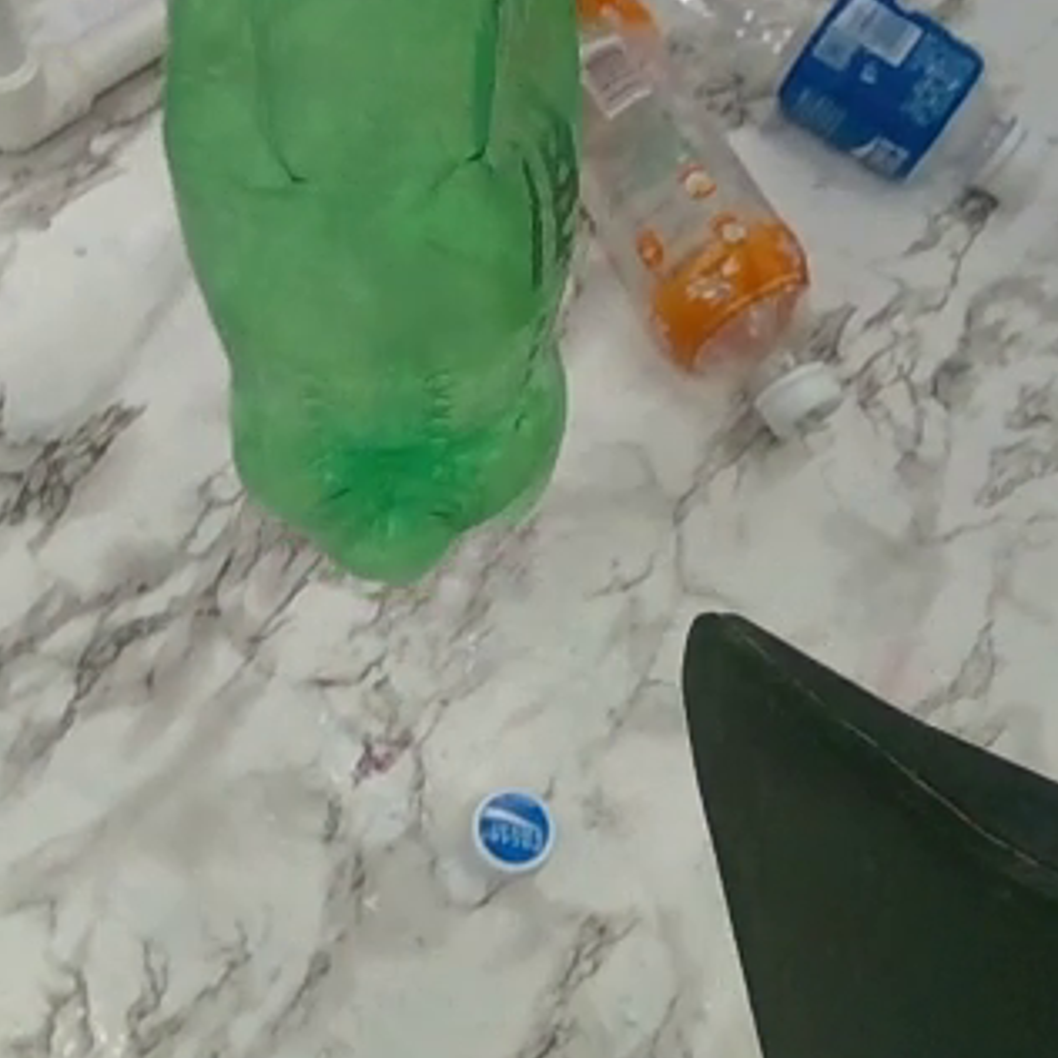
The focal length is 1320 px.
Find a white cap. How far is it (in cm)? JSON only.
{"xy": [798, 400], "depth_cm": 50.9}
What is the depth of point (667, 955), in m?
0.45
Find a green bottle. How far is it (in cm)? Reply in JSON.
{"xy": [366, 98], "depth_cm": 15.7}
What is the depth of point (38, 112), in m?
0.56
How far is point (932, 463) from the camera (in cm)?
53.9
